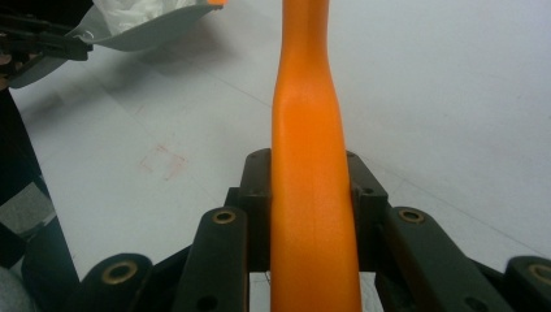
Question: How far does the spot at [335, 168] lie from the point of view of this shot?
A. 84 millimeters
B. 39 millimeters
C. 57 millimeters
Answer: A.

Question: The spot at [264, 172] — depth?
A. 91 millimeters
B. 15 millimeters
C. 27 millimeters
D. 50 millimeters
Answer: A.

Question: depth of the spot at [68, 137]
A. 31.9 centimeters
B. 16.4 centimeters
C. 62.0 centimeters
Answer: A.

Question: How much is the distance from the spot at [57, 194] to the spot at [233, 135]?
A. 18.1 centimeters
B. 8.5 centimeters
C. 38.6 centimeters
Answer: A.

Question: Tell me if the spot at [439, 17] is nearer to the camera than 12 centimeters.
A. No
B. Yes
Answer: A.

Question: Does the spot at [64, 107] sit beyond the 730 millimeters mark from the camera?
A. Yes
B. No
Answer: B.

